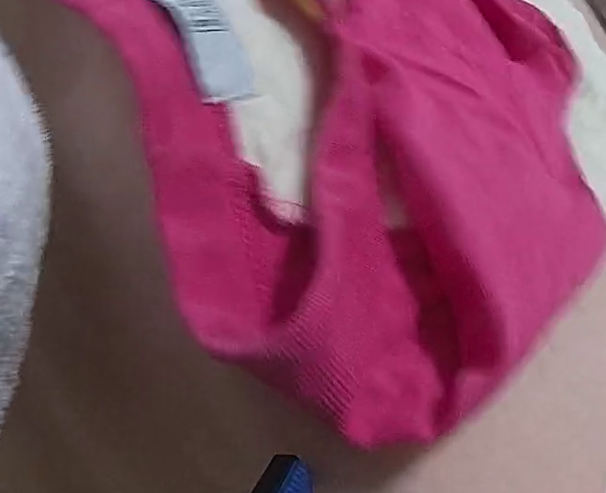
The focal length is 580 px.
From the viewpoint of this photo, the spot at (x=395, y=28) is 7.5 inches away.
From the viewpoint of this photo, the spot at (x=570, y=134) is 11.5 inches away.
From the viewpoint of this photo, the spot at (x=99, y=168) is 4.9 inches away.
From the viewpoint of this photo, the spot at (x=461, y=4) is 8.8 inches away.
